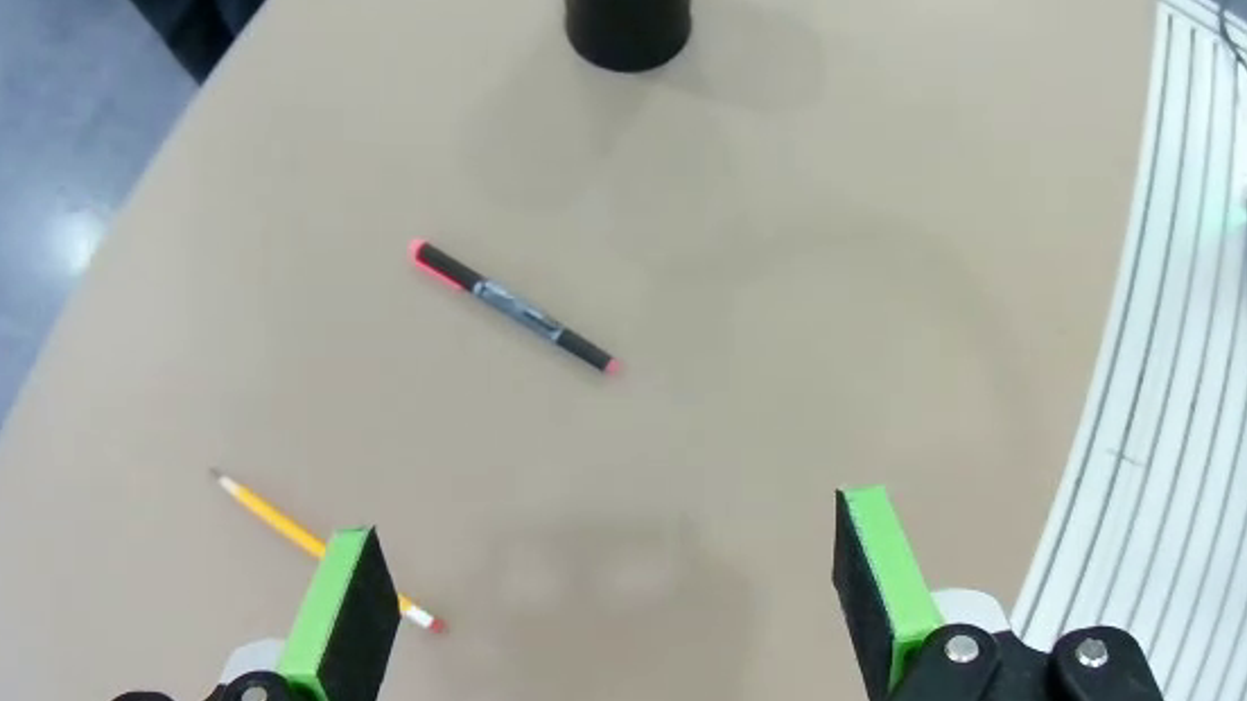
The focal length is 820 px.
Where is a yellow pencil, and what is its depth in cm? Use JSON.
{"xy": [251, 500], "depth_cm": 42.4}
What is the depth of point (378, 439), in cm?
43.9
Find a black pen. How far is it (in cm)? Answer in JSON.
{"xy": [428, 256], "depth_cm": 46.0}
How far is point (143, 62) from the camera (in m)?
1.68
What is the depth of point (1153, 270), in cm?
59.0
